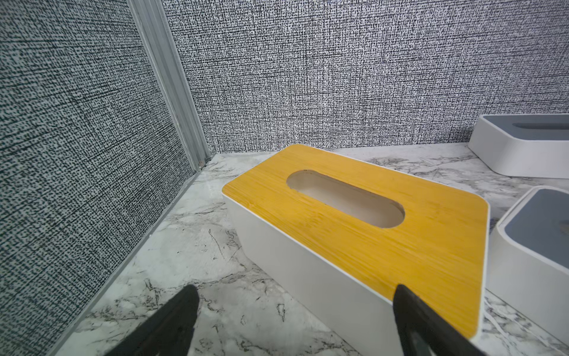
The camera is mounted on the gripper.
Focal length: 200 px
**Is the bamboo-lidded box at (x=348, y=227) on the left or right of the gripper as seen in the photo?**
Right.

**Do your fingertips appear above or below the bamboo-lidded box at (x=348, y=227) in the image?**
Below.

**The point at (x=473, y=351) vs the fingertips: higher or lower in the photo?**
Lower.

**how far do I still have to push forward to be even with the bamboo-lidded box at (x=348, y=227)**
~54mm.

